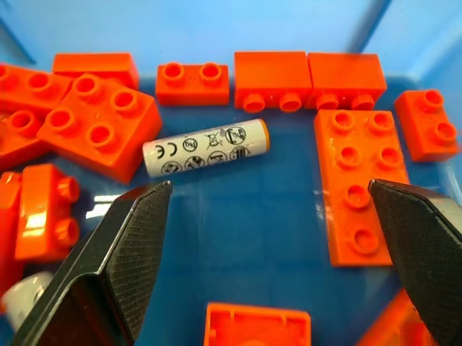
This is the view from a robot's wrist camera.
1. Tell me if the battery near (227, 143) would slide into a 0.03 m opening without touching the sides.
Yes.
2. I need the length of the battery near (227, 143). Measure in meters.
0.048 m.
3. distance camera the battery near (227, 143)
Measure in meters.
0.109 m.
